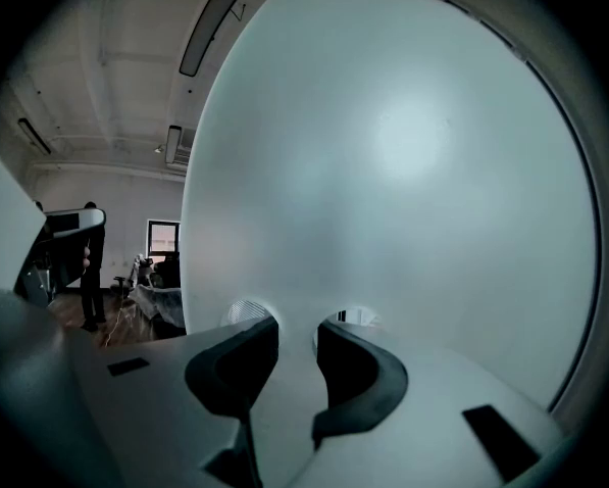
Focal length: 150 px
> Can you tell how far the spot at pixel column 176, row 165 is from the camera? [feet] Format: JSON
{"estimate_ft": 9}
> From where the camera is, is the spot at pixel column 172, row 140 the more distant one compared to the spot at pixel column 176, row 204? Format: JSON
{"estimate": false}
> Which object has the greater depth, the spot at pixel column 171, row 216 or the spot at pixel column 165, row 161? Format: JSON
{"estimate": "spot at pixel column 171, row 216"}
